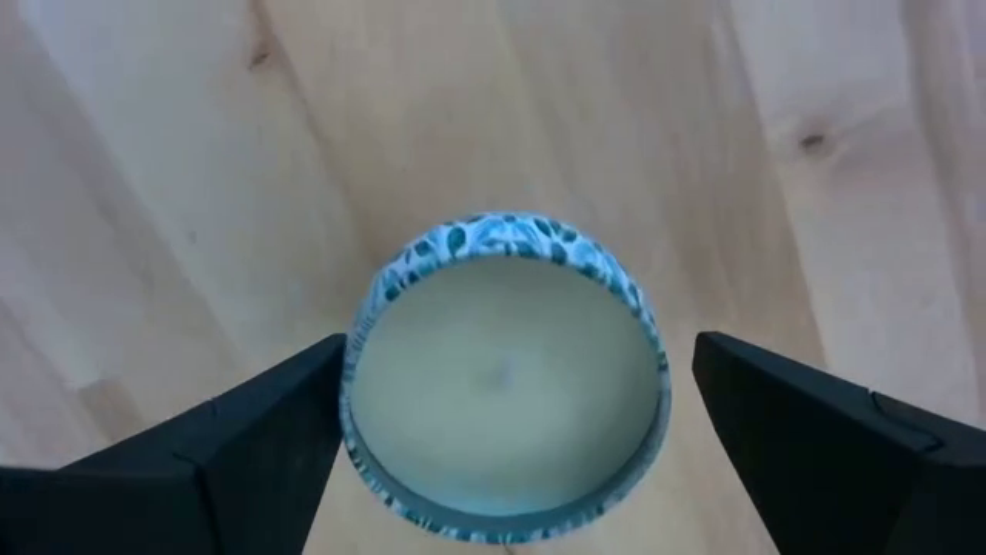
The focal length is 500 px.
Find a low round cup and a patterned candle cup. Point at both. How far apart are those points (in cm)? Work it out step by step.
Low round cup: pixel (490, 233), depth ≈ 8.7 cm
Patterned candle cup: pixel (504, 403), depth ≈ 10.5 cm
Offset across the image ≈ 3.4 cm
Depth offset = 10.5 - 8.7 = 1.8 cm
Straight-line distance = sqrt(offset across the image^2 + depth offset^2) = sqrt(3.4^2 + 1.8^2) = 3.8 cm
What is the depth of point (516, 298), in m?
0.096
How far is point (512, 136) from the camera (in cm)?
11.3
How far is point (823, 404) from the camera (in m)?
0.073
